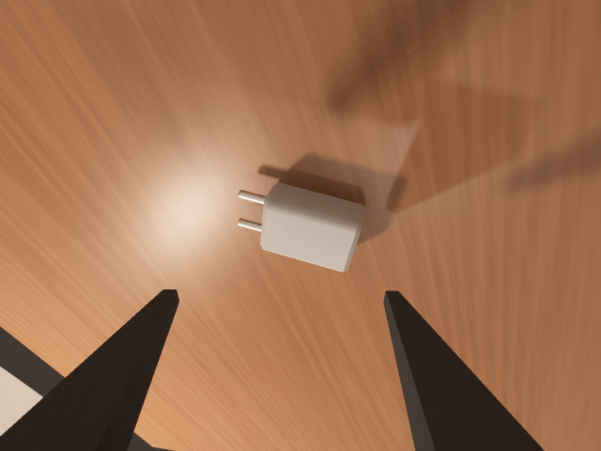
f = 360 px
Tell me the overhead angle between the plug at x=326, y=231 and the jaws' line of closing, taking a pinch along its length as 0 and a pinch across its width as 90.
8°
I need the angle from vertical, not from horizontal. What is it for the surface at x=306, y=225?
90°
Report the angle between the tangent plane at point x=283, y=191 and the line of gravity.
0°
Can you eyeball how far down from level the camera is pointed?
48°
